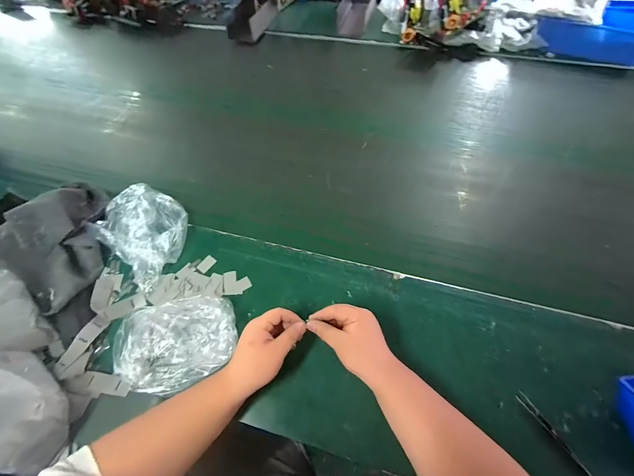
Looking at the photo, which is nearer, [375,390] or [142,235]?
[375,390]

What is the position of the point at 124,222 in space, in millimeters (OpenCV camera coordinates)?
(-375, -30, 573)

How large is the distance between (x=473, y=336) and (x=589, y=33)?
97.7 cm

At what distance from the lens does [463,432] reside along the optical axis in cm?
37.1

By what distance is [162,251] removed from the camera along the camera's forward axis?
54.3 centimetres

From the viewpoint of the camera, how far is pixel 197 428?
0.377m

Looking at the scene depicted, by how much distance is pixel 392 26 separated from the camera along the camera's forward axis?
0.992 metres

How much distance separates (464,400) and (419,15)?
111.6 cm

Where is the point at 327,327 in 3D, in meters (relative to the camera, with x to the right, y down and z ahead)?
(0.015, 0.126, 0.418)

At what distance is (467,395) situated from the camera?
44.5 centimetres

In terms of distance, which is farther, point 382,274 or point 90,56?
point 90,56

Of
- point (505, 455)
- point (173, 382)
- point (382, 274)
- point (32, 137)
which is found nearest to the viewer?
point (505, 455)

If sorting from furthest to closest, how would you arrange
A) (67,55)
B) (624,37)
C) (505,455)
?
(67,55) → (624,37) → (505,455)

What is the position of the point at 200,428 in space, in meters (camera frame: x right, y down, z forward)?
(-0.149, 0.244, 0.378)

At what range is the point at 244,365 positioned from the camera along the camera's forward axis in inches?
15.64

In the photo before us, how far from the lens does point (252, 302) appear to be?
1.703 feet

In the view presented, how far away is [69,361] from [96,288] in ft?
0.410

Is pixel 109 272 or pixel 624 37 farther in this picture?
pixel 624 37

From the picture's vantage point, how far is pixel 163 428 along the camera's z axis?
0.370 meters

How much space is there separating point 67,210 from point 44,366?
29.0cm

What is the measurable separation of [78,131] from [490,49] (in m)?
1.810

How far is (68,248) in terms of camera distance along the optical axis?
1.888 ft

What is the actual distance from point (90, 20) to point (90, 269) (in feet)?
4.093
